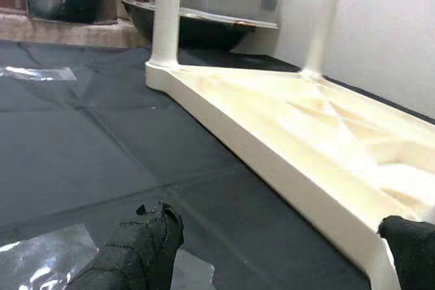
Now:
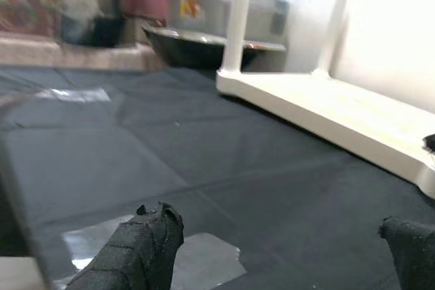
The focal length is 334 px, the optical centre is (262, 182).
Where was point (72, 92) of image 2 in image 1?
[34, 70]
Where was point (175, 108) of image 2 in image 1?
[152, 90]
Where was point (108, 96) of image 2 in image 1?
[75, 75]
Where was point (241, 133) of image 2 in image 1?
hidden
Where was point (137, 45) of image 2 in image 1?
[118, 20]
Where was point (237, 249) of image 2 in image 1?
[212, 267]
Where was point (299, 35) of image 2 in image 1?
[293, 12]
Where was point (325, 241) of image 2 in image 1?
[318, 253]
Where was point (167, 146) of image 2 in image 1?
[138, 135]
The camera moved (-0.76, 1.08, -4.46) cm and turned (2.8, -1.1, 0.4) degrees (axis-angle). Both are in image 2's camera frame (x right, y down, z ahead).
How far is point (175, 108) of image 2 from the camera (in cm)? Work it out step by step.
Same point in image 1: (152, 90)
Lens distortion: small
Without the rotation = (152, 90) rotated by (-2.8, 1.1, -0.4) degrees = (160, 109)
Shift in x = 160 - 175 = -15 px
Pixels from centre = 160 - 262 = -102 px
Depth = (focal length * move right - pixels from centre * move ahead) / shift = (334 * (-0.76) - (-102) * (-4.46)) / (-15) = (-253.84 - 454.92) / (-15) = -708.76 / (-15) = 47.3 cm
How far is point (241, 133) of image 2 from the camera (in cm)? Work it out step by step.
Same point in image 1: hidden, so can't triangulate
Depth by eye ~ 44.0 cm
